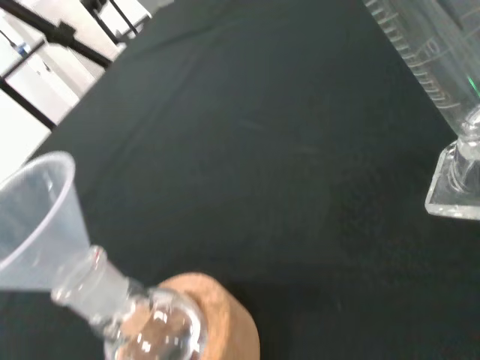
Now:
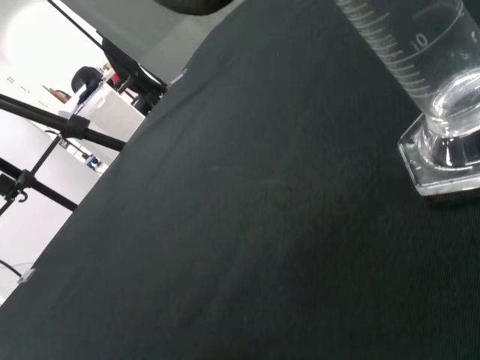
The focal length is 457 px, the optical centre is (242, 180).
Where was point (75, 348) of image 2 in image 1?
[116, 251]
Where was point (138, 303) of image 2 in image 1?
[182, 224]
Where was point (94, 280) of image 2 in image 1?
[119, 197]
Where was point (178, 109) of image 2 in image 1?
[181, 45]
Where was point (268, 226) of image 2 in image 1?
[309, 186]
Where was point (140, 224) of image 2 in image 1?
[163, 156]
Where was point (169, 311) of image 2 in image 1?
[219, 235]
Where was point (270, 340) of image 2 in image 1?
[321, 266]
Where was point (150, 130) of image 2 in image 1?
[145, 57]
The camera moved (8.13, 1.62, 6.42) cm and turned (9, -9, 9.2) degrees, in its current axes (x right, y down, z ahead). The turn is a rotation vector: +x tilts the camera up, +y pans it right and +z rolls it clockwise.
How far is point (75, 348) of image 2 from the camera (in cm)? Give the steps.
Match in image 1: (116, 251)
Lens distortion: small
Corrected for the turn = (116, 251) rotated by (-9, 9, -9.2) degrees = (206, 338)
Shift in x = 206 − 75 = 131 px
Pixels from centre = 206 − 242 = -36 px
Depth = (focal length × move right − pixels from centre × move ahead) ÷ shift = (457 × 8.13 − (-36) × 6.42) ÷ 131 = (3715.41 − (-231.12)) ÷ 131 = 3946.53 ÷ 131 = 30.1 cm
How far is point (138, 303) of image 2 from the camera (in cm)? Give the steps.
Match in image 1: (182, 224)
Lens distortion: small
Corrected for the turn = (182, 224) rotated by (-9, 9, -9.2) degrees = (267, 301)
Shift in x = 267 − 138 = 129 px
Pixels from centre = 267 − 242 = 25 px
Depth = (focal length × move right − pixels from centre × move ahead) ÷ shift = (457 × 8.13 − 25 × 6.42) ÷ 129 = (3715.41 − 160.5) ÷ 129 = 3554.91 ÷ 129 = 27.6 cm
